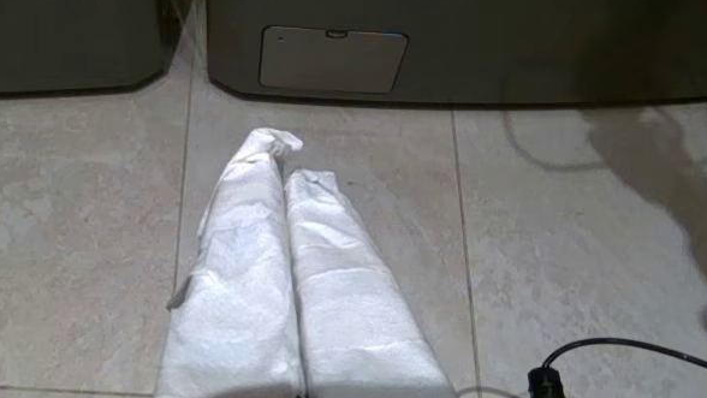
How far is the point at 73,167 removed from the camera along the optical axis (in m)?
0.991

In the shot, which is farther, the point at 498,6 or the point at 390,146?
the point at 390,146

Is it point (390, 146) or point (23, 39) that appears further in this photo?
point (390, 146)

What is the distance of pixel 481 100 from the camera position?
1083 millimetres

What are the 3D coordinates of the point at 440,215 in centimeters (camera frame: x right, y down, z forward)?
(10.4, 2.3, 102.5)

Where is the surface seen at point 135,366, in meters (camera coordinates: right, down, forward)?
(-0.252, 0.195, 0.879)

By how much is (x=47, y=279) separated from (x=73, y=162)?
16.6 centimetres

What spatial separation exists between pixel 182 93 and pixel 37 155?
21.3 cm

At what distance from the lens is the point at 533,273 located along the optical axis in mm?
1003

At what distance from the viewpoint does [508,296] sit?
98.4cm

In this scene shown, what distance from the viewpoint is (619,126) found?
112.3cm

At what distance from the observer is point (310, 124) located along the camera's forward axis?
106.6cm

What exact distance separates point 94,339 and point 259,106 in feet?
1.268

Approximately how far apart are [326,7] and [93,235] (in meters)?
0.394

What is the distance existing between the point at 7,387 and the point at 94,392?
0.334 ft

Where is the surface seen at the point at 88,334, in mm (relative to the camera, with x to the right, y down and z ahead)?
(-313, 162, 889)

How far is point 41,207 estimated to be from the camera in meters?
0.957

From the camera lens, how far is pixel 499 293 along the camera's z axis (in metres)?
0.984

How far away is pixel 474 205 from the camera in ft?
3.403

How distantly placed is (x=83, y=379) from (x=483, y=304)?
1.575ft
